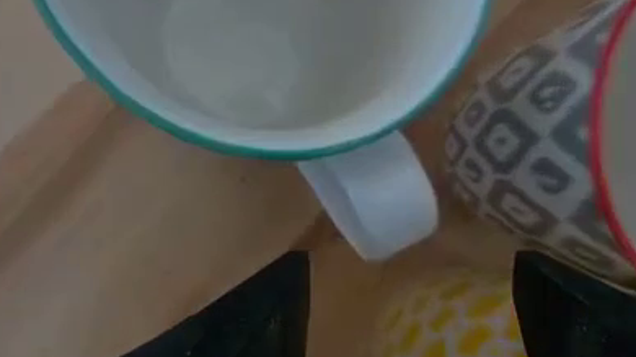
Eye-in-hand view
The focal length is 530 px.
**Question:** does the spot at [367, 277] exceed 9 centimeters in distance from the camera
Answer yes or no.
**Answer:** Yes

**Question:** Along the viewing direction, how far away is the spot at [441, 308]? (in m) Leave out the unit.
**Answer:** 0.15

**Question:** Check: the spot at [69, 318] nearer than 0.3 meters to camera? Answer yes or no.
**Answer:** Yes

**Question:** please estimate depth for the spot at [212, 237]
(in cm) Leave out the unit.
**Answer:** 19

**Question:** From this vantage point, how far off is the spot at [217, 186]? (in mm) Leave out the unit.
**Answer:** 193

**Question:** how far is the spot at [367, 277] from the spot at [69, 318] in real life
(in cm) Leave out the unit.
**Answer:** 10

